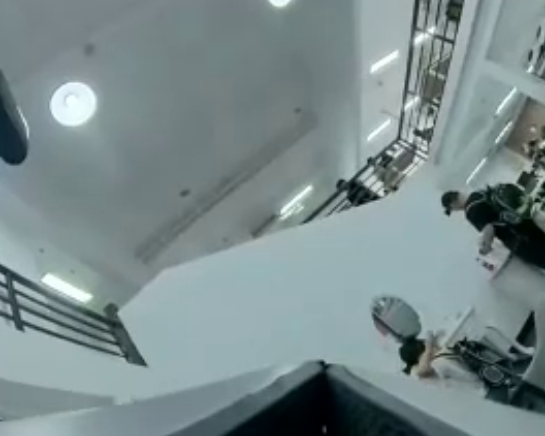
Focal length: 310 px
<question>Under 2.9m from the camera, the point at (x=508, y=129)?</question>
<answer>No.</answer>
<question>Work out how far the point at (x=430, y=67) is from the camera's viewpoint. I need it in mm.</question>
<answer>Its depth is about 4483mm.</answer>
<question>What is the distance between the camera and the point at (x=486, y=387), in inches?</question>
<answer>64.7in or so.</answer>
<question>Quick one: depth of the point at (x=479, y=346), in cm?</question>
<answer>I'd say 179.4cm.</answer>
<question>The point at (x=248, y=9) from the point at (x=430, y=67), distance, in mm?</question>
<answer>~3152mm</answer>
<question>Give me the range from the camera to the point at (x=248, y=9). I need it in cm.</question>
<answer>I'd estimate 450.9cm.</answer>
